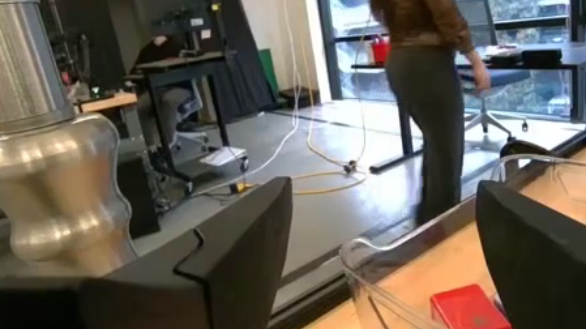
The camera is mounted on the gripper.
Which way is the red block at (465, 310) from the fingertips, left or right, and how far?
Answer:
Right by 9.0 centimetres
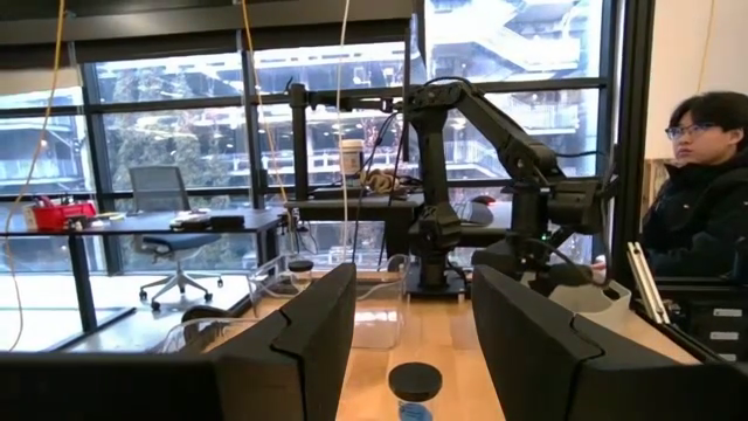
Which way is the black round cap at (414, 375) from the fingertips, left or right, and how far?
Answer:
Right by 2.1 centimetres
